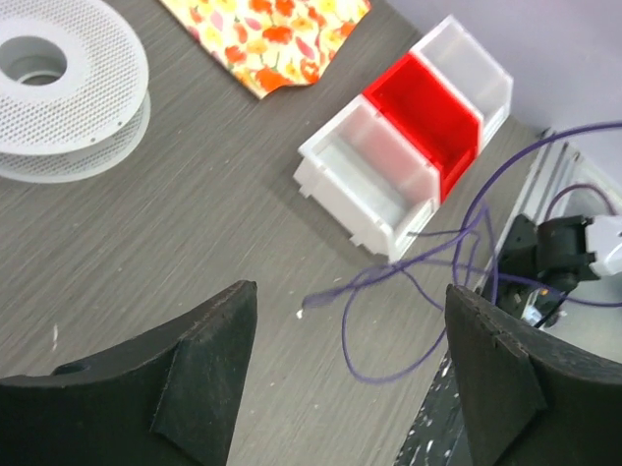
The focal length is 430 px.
<question>Does the end effector need a leftward or rightward shift to align with the white perforated plastic spool at (19,118)?
1: left
2: right</question>
<answer>1: left</answer>
<question>Tell me the along-axis distance from the gripper's tips to the white perforated plastic spool at (19,118).
1: 44.6 cm
2: 24.5 cm</question>
<answer>2: 24.5 cm</answer>
